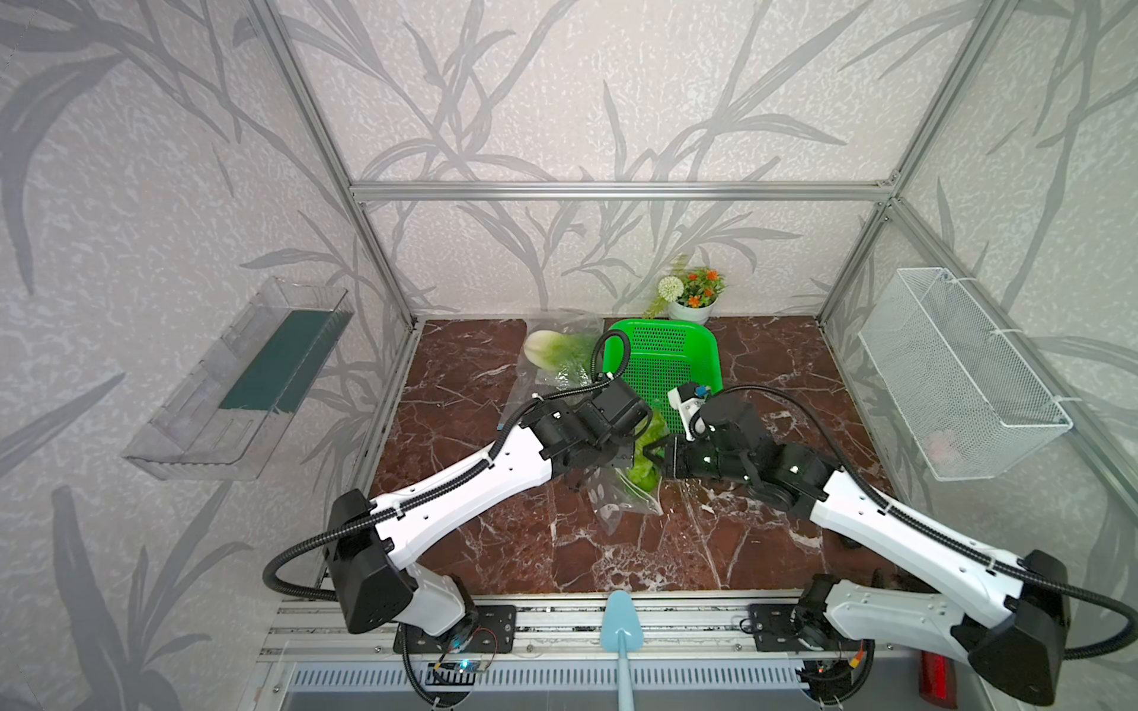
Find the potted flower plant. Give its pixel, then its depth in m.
(690, 297), 1.101 m
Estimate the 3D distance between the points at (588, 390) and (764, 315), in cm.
85.2
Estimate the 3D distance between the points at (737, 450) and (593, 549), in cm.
41.7
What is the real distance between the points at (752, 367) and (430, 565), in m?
0.85
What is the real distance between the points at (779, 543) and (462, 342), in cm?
89.6
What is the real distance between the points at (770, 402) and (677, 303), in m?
0.33
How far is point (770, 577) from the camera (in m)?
0.81
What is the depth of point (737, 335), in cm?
119.4
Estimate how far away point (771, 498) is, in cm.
52.7
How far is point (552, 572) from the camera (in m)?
0.81
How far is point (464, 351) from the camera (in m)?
1.16
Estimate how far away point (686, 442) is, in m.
0.65
